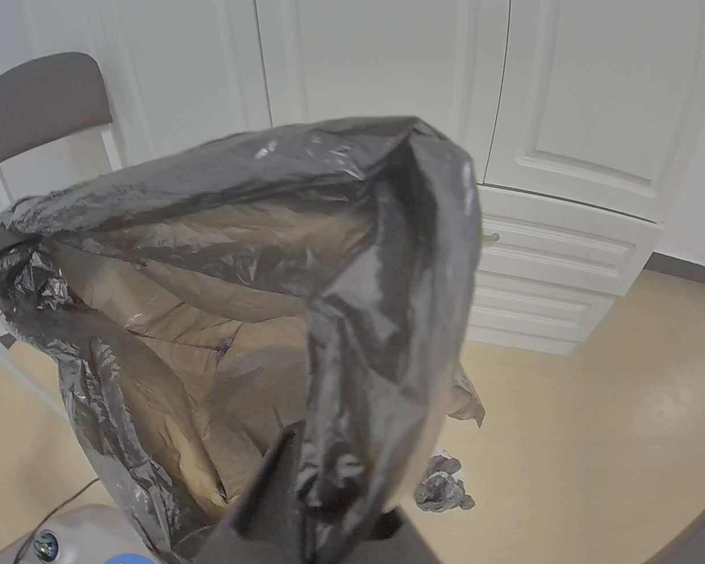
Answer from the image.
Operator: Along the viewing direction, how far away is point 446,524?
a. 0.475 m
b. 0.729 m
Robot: a
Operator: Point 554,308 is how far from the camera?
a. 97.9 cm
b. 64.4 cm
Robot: b
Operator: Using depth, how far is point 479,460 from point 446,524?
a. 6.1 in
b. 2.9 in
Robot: a
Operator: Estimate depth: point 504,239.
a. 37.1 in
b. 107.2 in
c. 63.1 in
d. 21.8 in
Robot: d
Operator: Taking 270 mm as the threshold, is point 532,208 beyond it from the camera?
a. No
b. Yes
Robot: b
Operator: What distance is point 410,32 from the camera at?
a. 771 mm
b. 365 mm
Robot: b
